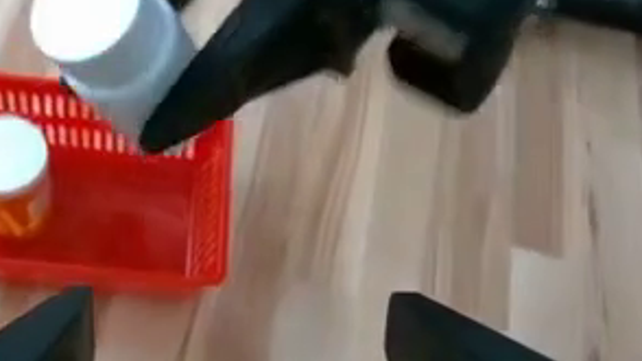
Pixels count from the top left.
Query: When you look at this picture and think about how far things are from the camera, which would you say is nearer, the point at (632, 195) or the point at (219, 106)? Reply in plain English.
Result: Looks like the point at (219, 106).
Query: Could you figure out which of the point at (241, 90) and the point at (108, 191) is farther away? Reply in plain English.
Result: The point at (108, 191), it's more distant.
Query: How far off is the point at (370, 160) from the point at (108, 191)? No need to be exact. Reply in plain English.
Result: I'd say 17cm.
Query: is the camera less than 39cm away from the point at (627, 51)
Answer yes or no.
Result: no
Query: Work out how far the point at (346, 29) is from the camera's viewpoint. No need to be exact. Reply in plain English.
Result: The camera is 23cm from the point at (346, 29).
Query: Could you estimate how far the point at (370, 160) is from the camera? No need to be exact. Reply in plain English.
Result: It's about 47cm away.
